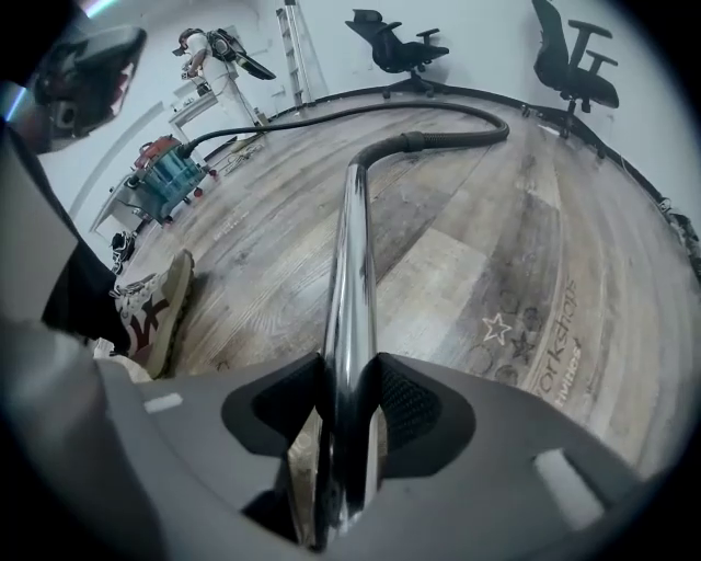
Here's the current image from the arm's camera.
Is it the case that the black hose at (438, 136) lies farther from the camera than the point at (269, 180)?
no
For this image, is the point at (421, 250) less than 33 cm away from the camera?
yes
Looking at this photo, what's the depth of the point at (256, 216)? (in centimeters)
about 35.4 cm
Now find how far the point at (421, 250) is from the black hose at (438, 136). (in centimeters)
about 34.2 cm
